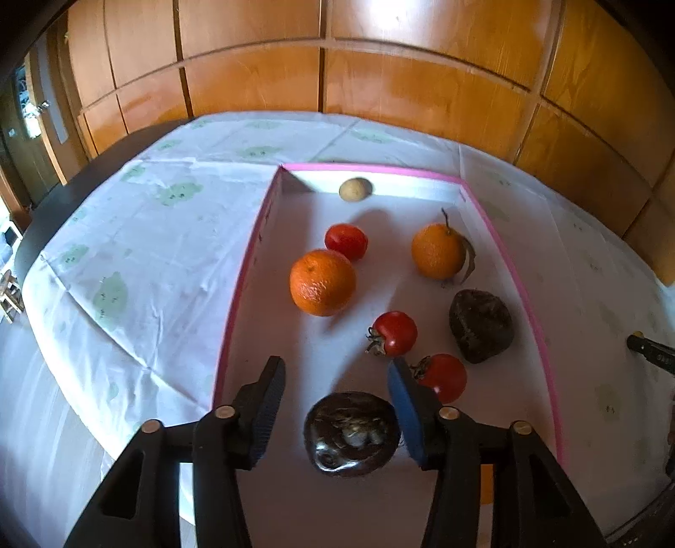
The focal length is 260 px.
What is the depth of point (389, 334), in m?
0.136
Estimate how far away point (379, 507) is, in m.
0.099
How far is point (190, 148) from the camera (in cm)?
33.0
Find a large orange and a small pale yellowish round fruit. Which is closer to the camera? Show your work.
Large orange: pixel (322, 276), depth ~ 13.9 cm
Small pale yellowish round fruit: pixel (355, 189), depth ~ 22.0 cm
Compare the depths: 13.9 < 22.0
Answer: large orange
